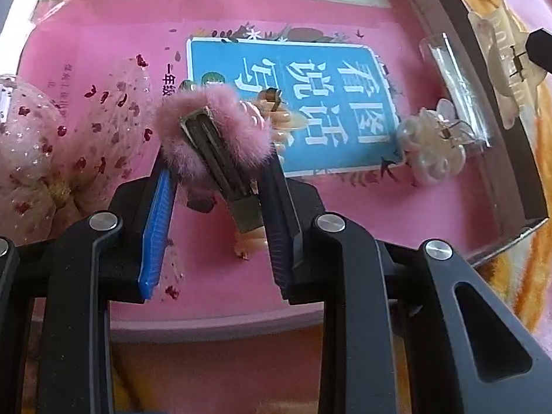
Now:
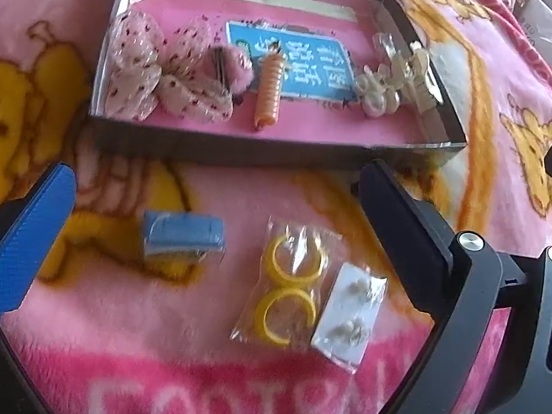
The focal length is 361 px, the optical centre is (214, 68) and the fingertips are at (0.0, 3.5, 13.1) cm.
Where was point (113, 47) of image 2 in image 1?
out of view
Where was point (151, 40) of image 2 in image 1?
[37, 133]
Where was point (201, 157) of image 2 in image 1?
[152, 340]
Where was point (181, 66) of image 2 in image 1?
[99, 172]
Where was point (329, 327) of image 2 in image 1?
out of view
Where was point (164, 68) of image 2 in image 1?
[68, 180]
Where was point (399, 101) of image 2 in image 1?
[465, 153]
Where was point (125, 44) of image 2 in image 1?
out of view
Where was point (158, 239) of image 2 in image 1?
out of view
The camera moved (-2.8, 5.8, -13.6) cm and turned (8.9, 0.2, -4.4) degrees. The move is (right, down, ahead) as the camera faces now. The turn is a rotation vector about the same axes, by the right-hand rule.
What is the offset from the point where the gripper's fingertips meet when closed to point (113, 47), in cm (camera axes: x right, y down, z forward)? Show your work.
In image 1: out of view, so can't triangulate
Depth by eye ~ 24.5 cm
Right of the camera ~ -7.1 cm
Down from the camera ~ -1.5 cm
Offset = (right, down, depth) - fingertips = (-7.1, -1.5, 24.5) - (0.0, 3.5, 13.1) = (-7.1, -5.0, 11.4) cm
Between the fingers? no
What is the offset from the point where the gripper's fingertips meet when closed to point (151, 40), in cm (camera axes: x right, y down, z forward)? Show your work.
In image 1: (37, 133)
Lens distortion: large, but it mostly cancels out here
Without the rotation = (37, 133) rotated by (-8.9, -0.2, 4.4) degrees = (22, 178)
Disparity in y = 178 - 40 = 138 px
Pixels from centre = 178 - 68 = 110 px
Depth = (focal length * move down - pixels from centre * move ahead) / disparity = (361 * 5.8 - 110 * (-13.6)) / 138 = (2093.8 - (-1496)) / 138 = 3589.8 / 138 = 26.0 cm
Right of the camera = (x - centre x) * depth / focal length = (151 - 214) * 26.0 / 361 = -4.5 cm
Down from the camera = (y - centre y) * depth / focal length = (40 - 68) * 26.0 / 361 = -2.0 cm
Offset = (right, down, depth) - fingertips = (-4.5, -2.0, 26.0) - (0.0, 3.5, 13.1) = (-4.5, -5.5, 12.9) cm
Between the fingers? no
